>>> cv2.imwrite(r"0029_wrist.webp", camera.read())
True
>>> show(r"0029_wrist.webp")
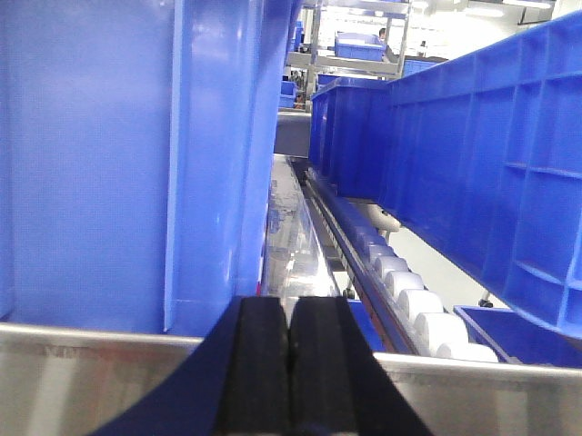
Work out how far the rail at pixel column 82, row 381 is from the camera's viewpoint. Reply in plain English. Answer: 0.128m, roughly.
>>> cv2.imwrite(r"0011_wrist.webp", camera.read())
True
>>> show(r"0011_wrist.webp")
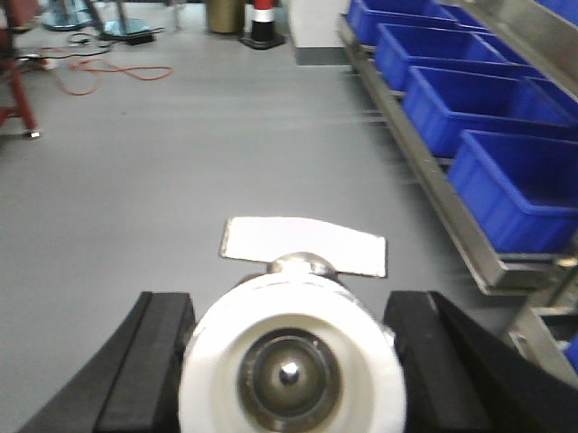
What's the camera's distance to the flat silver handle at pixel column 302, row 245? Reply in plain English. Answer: It's 0.254m away.
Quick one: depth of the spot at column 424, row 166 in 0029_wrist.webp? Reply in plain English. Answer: It's roughly 0.445m from the lens.
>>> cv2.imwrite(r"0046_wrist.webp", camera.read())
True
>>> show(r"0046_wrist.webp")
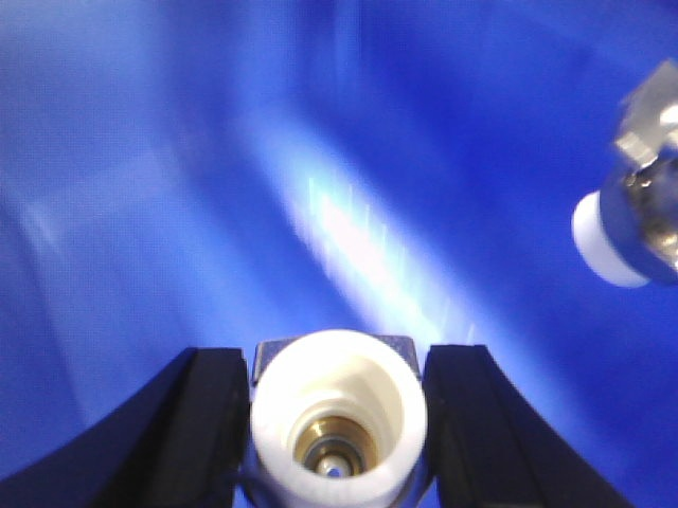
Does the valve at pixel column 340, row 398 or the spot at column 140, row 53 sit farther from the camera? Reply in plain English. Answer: The spot at column 140, row 53 is further.
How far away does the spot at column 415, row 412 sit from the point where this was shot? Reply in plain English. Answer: Close to 0.095m.
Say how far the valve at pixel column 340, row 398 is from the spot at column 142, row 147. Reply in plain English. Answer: Around 0.309m.
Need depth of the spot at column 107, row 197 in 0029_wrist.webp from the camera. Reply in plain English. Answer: It's roughly 0.192m from the lens.
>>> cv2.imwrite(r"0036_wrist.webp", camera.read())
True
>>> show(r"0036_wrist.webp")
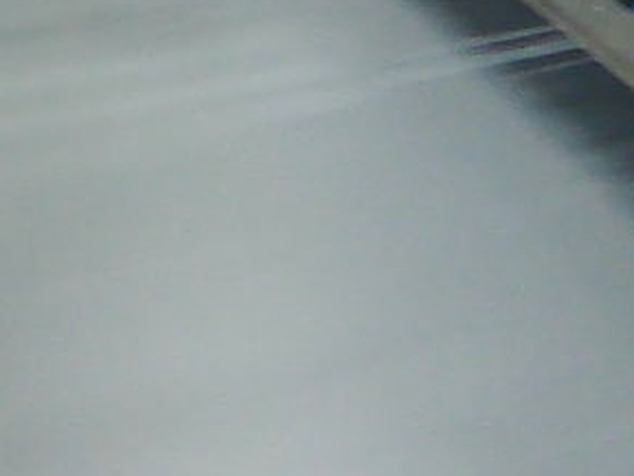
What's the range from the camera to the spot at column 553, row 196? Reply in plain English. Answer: Around 2.123m.
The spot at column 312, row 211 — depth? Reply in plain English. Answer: Estimated at 2.027m.
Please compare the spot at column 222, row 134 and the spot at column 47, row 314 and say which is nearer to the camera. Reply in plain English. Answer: The spot at column 47, row 314.
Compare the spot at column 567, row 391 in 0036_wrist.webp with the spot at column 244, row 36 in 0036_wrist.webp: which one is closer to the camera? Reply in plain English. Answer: The spot at column 567, row 391 in 0036_wrist.webp is the nearer one.
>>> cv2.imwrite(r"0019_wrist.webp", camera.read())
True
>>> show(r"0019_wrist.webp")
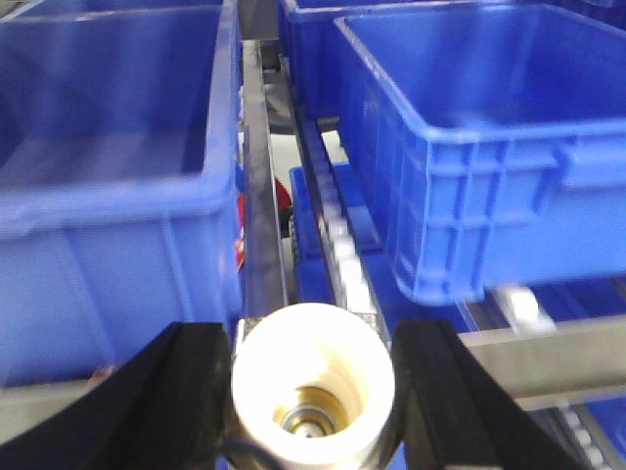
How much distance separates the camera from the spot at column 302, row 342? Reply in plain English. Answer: About 0.114m.
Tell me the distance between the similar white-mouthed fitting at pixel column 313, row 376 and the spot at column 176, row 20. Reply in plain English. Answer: Looks like 0.647m.
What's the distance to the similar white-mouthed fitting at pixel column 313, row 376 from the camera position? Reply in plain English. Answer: That's 0.114m.
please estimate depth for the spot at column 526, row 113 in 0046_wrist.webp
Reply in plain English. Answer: The camera is 0.305m from the spot at column 526, row 113 in 0046_wrist.webp.
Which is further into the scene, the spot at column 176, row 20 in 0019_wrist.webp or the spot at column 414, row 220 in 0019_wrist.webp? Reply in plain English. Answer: The spot at column 176, row 20 in 0019_wrist.webp sits farther back.
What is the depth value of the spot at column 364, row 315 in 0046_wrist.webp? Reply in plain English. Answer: 0.324m or so.
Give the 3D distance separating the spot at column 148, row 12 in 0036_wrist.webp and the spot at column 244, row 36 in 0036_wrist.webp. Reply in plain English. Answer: That's roughly 0.257m.
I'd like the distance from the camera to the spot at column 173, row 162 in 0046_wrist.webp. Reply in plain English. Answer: It's about 0.385m away.
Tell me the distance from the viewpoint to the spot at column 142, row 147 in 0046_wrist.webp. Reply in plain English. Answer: Roughly 0.370m from the viewpoint.
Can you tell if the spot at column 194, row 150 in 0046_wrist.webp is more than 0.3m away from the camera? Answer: yes
